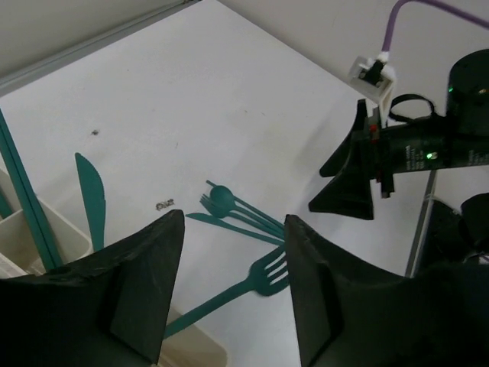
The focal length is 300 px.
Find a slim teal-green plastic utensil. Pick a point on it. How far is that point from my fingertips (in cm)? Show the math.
Where the fingertips would meet: at (232, 219), depth ≈ 14.9 cm
Slim teal-green plastic utensil: at (90, 181), depth ≈ 20.2 cm
Ahead = object depth − fingertip depth = 20.2 − 14.9 = 5.3 cm
Right of the fingertips ≈ -9.8 cm
Down from the fingertips ≈ -2.0 cm
Distance = √(ahead² + right² + down²) = √(5.3² + (-9.8)² + (-2.0)²) = 11.3 cm
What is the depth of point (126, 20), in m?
0.651
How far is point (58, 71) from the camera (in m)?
0.523
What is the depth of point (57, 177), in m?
0.425
